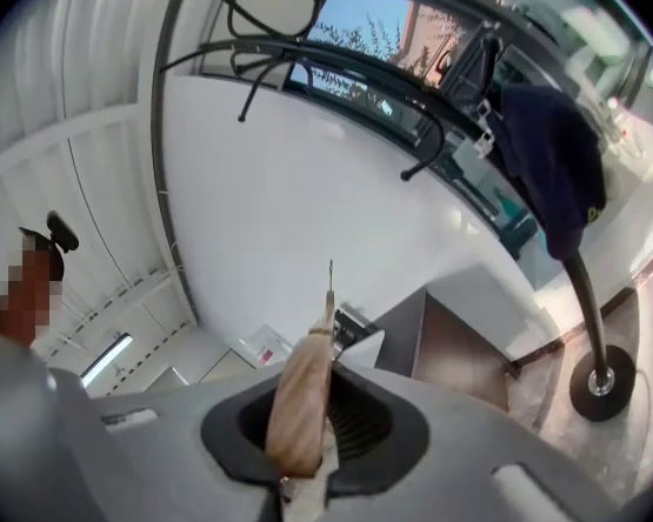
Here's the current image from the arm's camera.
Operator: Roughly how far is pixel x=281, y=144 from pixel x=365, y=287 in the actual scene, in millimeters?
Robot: 677 mm.
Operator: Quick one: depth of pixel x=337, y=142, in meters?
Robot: 0.525 m.
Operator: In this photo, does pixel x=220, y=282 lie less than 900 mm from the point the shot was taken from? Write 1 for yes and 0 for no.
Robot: 0
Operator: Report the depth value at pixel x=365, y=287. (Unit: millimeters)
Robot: 760 mm.
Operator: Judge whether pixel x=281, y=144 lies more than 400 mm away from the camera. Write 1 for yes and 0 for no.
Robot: 1
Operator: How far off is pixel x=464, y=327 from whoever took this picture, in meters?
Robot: 0.565 m.
